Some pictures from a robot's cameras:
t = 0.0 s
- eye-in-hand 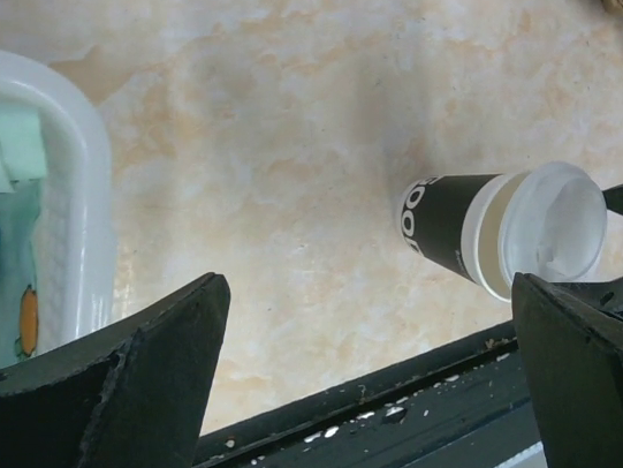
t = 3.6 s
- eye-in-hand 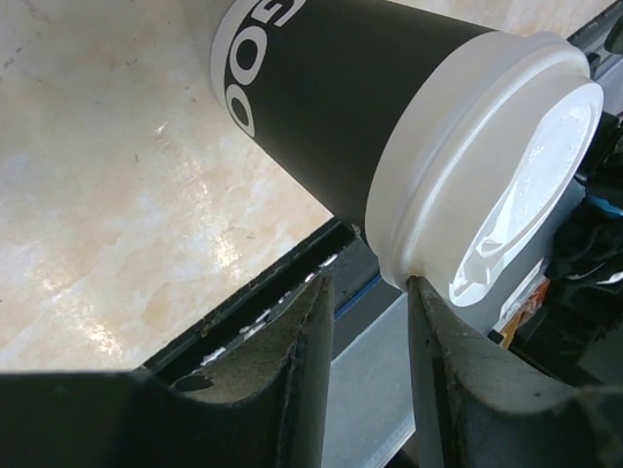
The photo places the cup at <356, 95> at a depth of 13 centimetres.
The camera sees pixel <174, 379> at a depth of 29 centimetres.
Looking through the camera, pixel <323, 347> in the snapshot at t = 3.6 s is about 11 centimetres away.
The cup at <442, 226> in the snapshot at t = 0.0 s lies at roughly 33 centimetres from the camera.
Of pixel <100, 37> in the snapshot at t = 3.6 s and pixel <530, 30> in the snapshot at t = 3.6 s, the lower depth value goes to pixel <100, 37> in the snapshot at t = 3.6 s.
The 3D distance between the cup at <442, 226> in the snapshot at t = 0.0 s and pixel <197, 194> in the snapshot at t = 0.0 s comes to 16 centimetres.
